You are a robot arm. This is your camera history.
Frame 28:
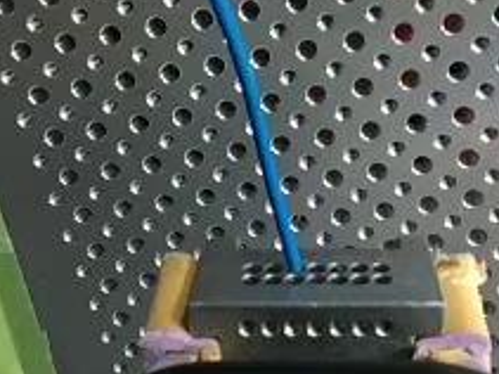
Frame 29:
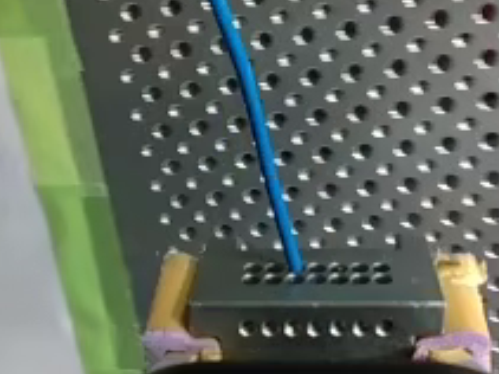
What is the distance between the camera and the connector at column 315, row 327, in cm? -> About 11.4 centimeters.
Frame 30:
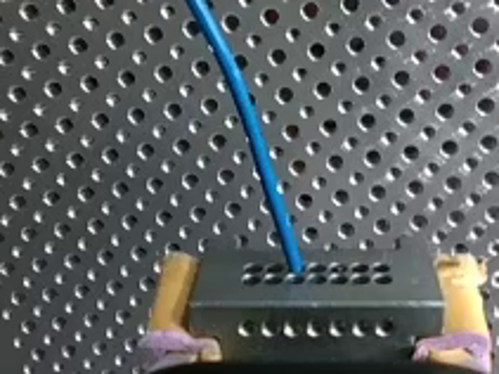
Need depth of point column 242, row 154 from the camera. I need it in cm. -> About 38.6 centimeters.
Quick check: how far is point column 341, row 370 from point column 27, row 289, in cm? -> About 38.3 centimeters.
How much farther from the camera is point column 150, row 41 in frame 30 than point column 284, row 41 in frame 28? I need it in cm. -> 7.2 centimeters.
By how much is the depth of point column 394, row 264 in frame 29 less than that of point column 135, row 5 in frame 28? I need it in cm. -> 17.6 centimeters.
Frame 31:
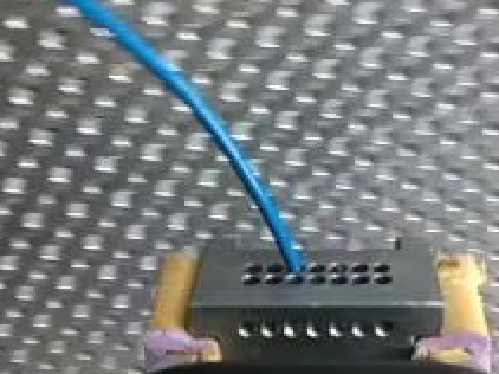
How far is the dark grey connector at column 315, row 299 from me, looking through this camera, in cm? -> About 11.2 centimeters.
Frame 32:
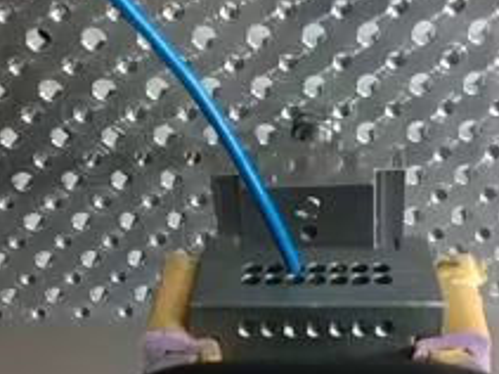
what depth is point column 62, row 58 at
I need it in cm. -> About 26.9 centimeters.
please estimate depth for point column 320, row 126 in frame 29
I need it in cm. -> About 34.0 centimeters.
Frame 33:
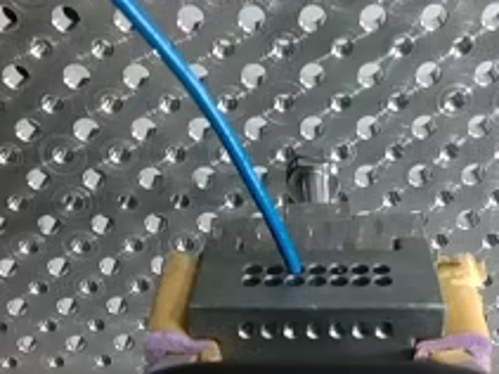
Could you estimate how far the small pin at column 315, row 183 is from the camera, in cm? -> About 25.4 centimeters.
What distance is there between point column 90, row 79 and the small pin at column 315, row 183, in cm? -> About 8.5 centimeters.
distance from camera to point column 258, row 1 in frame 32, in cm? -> About 25.1 centimeters.
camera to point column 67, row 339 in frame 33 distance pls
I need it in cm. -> About 30.9 centimeters.
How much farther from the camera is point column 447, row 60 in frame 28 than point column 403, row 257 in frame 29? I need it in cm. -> 16.4 centimeters.
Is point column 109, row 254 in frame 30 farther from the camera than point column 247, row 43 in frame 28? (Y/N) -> Y.
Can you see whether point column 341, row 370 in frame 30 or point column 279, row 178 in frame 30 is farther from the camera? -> Point column 279, row 178 in frame 30.
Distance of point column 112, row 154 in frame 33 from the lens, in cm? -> About 26.2 centimeters.
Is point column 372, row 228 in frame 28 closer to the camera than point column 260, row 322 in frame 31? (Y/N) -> N.
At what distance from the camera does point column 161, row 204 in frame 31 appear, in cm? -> About 32.9 centimeters.
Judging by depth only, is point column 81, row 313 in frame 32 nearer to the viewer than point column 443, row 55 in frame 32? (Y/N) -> N.
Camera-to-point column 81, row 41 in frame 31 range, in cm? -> About 28.1 centimeters.
